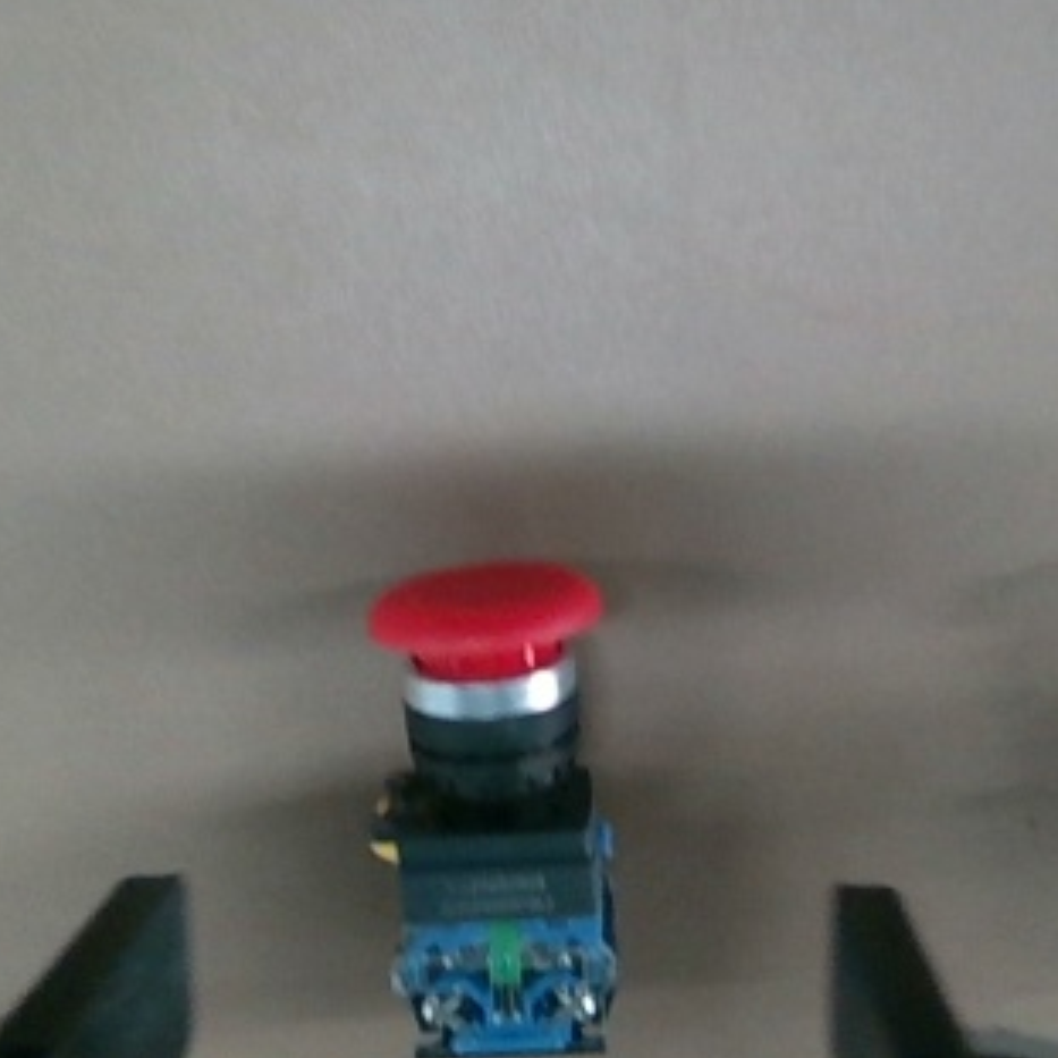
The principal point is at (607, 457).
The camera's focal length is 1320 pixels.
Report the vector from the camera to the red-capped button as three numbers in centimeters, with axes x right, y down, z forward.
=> [-1.8, 2.6, 21.2]
